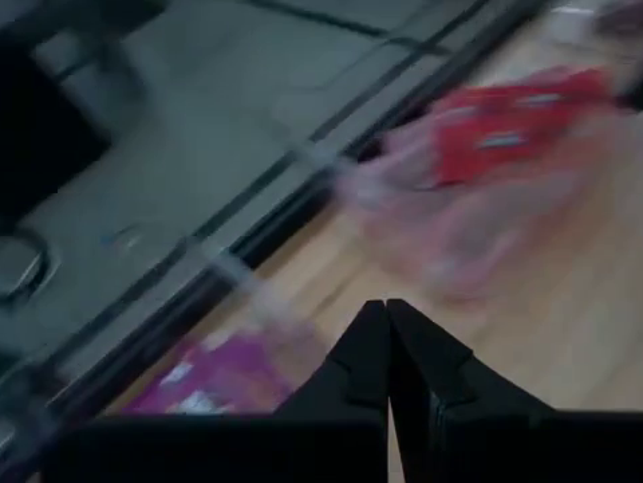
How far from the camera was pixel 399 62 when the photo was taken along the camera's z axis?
6.329 ft

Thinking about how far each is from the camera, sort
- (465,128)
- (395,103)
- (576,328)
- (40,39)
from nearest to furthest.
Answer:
(576,328)
(465,128)
(395,103)
(40,39)

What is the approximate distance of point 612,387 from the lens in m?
0.213

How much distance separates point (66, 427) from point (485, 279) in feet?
0.926

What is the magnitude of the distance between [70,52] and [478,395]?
9.242 feet

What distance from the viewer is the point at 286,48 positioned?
230.0 cm

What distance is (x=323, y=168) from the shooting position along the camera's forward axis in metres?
0.354

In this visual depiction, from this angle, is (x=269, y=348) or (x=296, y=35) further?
(x=296, y=35)

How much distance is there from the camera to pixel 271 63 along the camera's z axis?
2258 millimetres

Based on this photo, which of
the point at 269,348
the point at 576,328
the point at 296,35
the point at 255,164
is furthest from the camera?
the point at 296,35

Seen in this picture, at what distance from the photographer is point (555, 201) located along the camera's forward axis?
289 millimetres

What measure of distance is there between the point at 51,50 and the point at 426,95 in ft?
8.321

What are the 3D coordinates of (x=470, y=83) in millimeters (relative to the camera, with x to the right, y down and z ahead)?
(136, -143, 388)

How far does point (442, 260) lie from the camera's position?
0.944 feet

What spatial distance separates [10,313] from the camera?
5.454ft

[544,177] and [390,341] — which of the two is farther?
[544,177]

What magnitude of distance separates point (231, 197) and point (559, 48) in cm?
143.3

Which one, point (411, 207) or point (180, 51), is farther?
point (180, 51)

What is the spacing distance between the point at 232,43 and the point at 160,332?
255.2 centimetres

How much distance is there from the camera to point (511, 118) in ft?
1.039

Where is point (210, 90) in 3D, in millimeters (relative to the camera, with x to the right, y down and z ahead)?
(-568, -777, 2264)

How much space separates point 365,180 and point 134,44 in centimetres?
308.6

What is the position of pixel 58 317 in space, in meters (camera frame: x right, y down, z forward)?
(-0.937, 0.270, 1.573)
